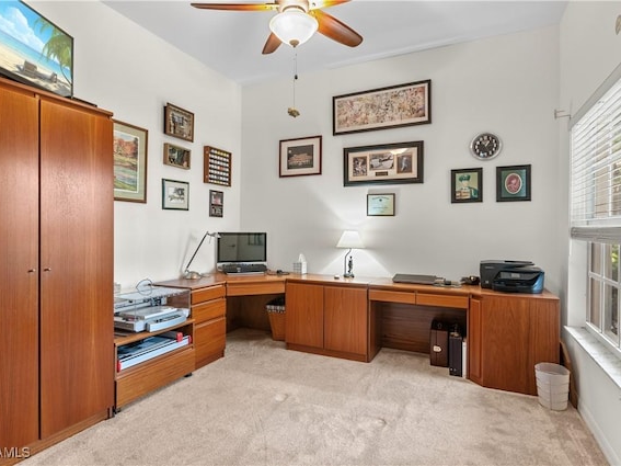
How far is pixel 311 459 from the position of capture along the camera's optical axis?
1840 mm

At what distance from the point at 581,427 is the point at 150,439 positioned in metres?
2.60

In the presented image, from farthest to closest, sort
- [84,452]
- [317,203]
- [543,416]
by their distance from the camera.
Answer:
[317,203] > [543,416] > [84,452]

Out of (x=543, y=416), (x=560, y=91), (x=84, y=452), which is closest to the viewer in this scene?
(x=84, y=452)

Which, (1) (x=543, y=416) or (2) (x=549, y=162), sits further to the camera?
(2) (x=549, y=162)

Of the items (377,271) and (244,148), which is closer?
(377,271)

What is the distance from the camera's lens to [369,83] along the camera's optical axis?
12.5 feet

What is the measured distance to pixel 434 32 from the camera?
10.6ft

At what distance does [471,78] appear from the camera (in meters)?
3.39

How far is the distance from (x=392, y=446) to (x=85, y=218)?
2.23 meters

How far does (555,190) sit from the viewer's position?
10.2ft

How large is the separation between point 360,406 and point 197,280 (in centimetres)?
192

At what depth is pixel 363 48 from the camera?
3.53 metres

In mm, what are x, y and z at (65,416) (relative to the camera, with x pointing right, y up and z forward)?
(-1401, -1044, 1968)

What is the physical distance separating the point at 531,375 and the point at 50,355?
318 cm

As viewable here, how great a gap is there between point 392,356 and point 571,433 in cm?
150

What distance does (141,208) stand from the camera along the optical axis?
318 centimetres

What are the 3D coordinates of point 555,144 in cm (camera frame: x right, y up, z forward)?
(215, 78, 309)

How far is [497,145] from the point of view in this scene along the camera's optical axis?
328cm

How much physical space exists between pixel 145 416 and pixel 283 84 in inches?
144

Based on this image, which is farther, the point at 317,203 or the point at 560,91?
the point at 317,203

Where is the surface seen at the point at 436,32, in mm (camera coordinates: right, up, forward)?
(1163, 1853, 3236)

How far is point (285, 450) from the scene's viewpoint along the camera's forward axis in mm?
1920
